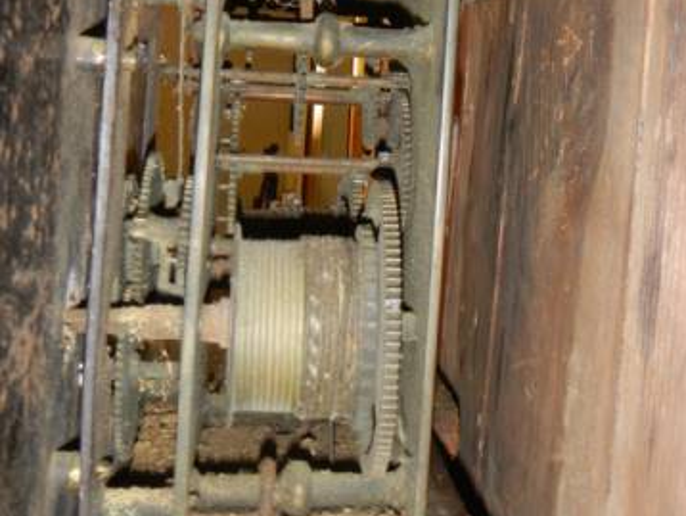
### How long is the toothed gear located at x=388, y=325?
About 77 mm.

### Tell me the distance between the camera and the rusty metal part located at x=104, y=225.
It's roughly 380 mm from the lens.

### Work out how far the toothed gear located at x=388, y=325 is from the camera's viewpoint.
Close to 407 mm.

